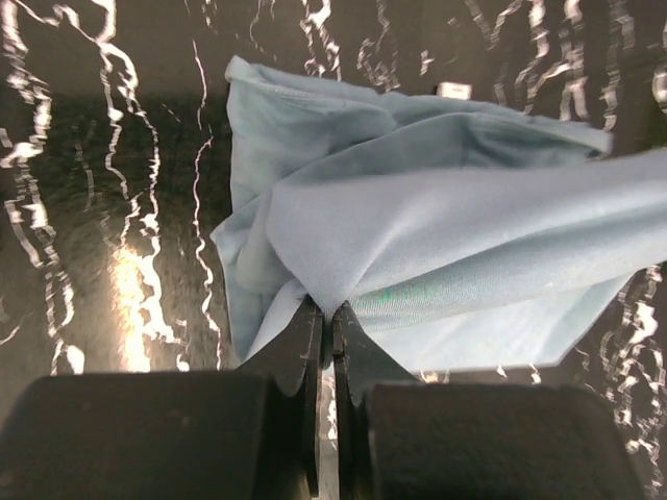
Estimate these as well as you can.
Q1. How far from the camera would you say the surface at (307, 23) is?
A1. 269 mm

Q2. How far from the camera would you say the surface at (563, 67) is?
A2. 322 mm

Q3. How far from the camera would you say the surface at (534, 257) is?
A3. 167 mm

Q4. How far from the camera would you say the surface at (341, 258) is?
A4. 143 mm

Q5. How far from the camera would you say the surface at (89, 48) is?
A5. 242 mm

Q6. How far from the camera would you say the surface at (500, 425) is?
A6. 32 mm

